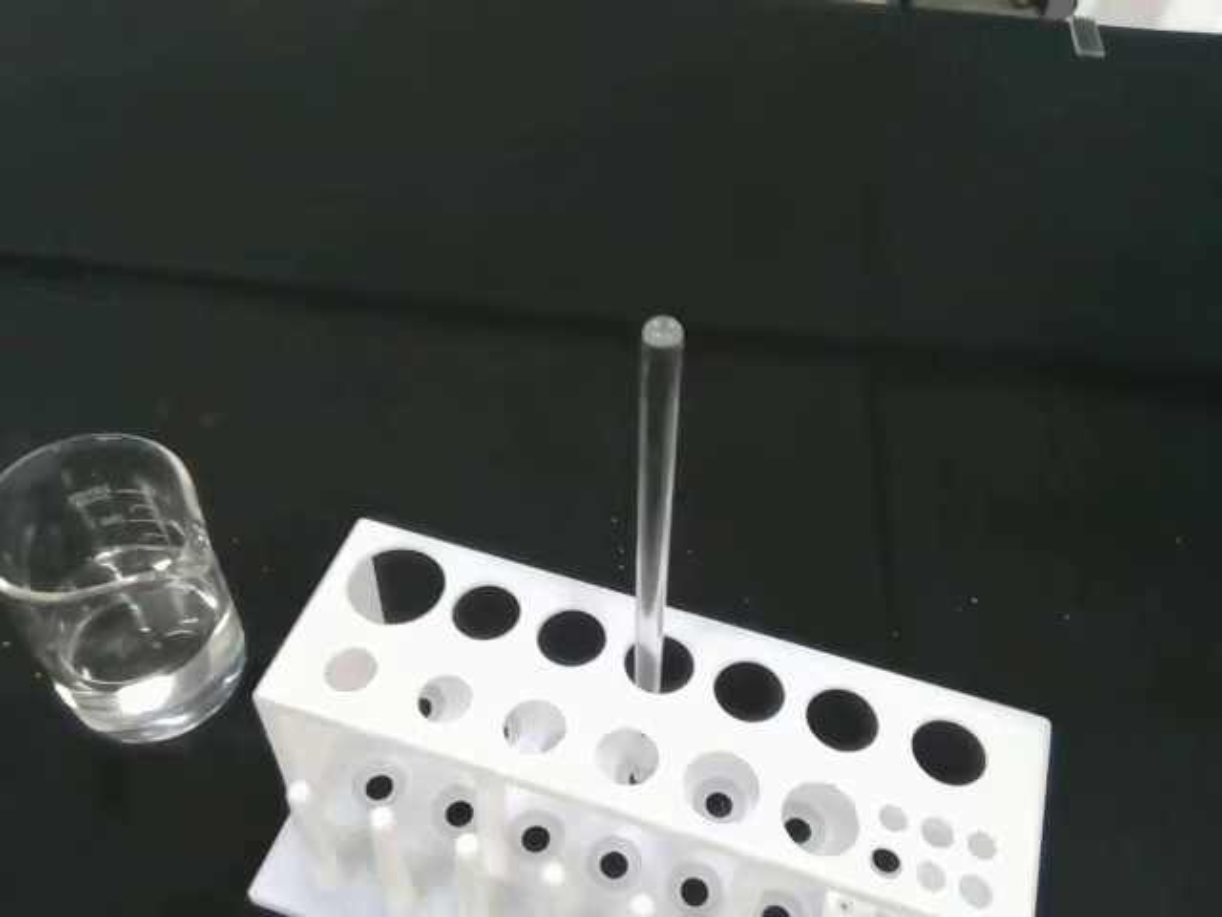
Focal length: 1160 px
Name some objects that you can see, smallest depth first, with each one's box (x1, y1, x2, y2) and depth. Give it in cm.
white test tube rack: [250, 522, 1050, 917]; 33.8 cm
glass beaker: [0, 434, 244, 741]; 43.3 cm

